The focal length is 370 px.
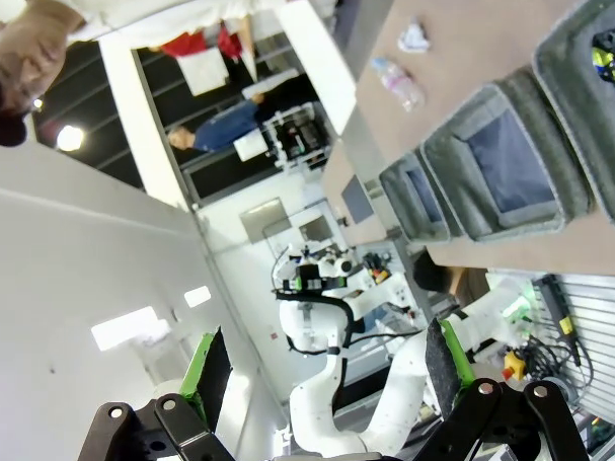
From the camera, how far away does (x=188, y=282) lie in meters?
4.63

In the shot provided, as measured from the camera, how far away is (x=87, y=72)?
5821 mm

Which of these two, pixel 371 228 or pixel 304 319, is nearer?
pixel 304 319

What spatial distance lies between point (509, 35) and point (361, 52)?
2820 millimetres

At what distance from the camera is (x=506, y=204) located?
0.62 metres

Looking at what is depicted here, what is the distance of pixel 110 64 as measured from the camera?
19.375 feet

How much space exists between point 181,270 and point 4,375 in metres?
3.39

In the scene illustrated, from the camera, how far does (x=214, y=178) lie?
647.9 cm

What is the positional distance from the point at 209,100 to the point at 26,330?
5.52 meters

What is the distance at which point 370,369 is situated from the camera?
5439mm

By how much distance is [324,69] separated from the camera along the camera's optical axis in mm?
1745

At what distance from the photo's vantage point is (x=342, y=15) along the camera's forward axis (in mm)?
2898

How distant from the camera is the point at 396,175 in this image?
1.02 meters

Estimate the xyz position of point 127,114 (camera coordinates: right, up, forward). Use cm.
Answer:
(-323.0, 209.1, 593.5)

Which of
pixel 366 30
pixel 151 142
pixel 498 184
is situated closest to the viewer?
pixel 498 184

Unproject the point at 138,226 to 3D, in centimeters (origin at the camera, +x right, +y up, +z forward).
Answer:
(-184.4, 5.1, 378.0)

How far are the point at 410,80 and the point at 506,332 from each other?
704 mm

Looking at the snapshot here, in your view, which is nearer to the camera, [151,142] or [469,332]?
[469,332]

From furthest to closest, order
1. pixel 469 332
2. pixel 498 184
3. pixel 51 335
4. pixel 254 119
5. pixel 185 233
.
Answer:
pixel 185 233 > pixel 254 119 > pixel 51 335 > pixel 469 332 > pixel 498 184

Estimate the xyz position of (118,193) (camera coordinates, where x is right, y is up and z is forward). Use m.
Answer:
(-2.013, 0.408, 3.600)

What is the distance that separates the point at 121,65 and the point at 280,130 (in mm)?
3537

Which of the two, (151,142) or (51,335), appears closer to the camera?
(51,335)

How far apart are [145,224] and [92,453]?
170.93 inches
